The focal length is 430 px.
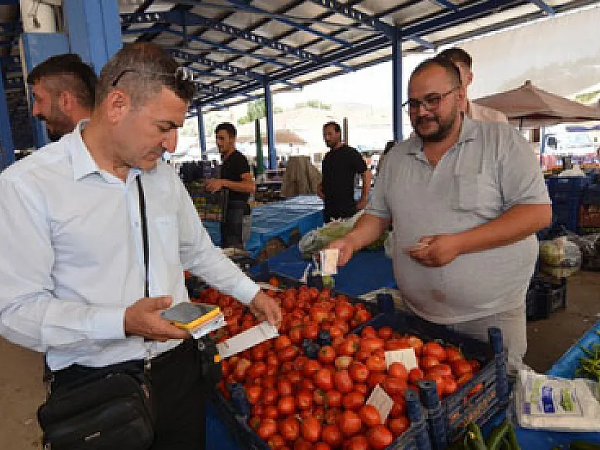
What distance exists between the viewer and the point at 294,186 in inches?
375

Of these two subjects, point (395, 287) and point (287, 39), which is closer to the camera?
point (395, 287)

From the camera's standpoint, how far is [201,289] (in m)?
2.91

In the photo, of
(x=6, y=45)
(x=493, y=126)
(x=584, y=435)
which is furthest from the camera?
(x=6, y=45)

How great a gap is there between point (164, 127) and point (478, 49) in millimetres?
11340

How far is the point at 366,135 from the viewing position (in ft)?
66.9

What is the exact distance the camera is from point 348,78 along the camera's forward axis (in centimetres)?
1965

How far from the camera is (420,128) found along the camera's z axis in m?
2.05

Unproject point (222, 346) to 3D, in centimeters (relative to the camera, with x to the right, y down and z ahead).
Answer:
(-35, 55, 195)

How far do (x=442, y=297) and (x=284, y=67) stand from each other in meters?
15.5

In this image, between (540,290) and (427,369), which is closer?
(427,369)

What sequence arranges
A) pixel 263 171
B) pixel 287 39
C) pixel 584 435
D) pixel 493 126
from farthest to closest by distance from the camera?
pixel 263 171, pixel 287 39, pixel 493 126, pixel 584 435

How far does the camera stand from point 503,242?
1.91 metres

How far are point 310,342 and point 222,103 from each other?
81.5 ft

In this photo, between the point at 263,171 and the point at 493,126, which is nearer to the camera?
the point at 493,126

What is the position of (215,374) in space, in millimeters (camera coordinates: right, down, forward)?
(-347, 614, 1761)

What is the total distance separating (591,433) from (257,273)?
2.07 meters

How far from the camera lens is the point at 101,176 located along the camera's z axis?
136 centimetres

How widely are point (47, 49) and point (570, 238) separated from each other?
614 cm

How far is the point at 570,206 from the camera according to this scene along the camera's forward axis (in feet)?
23.0

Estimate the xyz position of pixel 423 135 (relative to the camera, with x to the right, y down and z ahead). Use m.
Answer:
(0.58, -0.42, 2.04)

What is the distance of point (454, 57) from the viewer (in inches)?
119

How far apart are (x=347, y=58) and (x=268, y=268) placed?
12388 millimetres
